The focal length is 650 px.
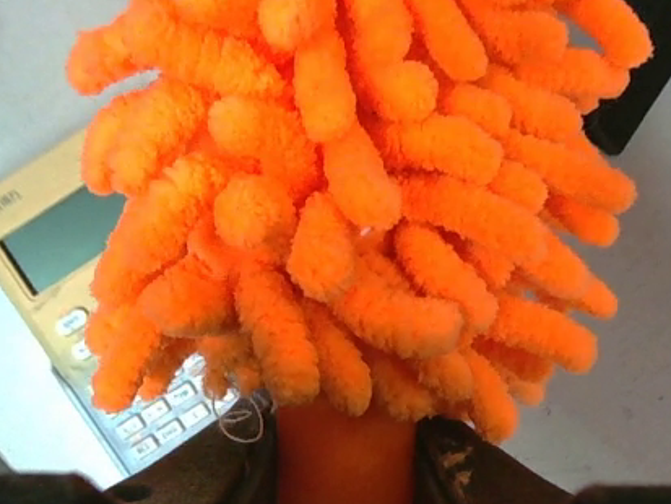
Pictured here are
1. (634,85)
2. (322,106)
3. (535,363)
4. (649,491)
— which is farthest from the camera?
(634,85)

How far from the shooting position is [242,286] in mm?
94

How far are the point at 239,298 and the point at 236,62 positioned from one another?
3.3 cm

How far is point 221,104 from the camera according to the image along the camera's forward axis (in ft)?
0.295

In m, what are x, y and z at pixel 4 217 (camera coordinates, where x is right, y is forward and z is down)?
(-0.113, 0.224, -0.012)

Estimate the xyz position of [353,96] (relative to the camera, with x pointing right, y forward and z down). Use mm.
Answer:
(3, 90, -21)

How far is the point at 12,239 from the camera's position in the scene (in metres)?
0.225

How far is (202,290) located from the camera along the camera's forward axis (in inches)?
3.66

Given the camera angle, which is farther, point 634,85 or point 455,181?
point 634,85

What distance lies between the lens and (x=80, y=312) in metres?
0.222

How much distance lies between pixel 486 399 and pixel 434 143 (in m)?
0.043

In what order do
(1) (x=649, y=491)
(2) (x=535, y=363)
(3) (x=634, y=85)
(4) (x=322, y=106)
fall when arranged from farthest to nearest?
1. (3) (x=634, y=85)
2. (2) (x=535, y=363)
3. (4) (x=322, y=106)
4. (1) (x=649, y=491)

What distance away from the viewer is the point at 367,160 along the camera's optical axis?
0.090 metres

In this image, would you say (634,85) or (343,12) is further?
(634,85)

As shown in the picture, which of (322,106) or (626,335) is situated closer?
(322,106)

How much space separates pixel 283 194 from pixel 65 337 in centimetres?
16.2

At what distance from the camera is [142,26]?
90 millimetres

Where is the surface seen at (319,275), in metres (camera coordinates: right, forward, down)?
(-0.002, 0.087, 0.003)

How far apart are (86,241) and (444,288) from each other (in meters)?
0.164

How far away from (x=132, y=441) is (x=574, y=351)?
16.8cm

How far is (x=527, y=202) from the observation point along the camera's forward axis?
0.325ft

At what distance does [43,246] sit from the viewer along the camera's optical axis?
224 millimetres
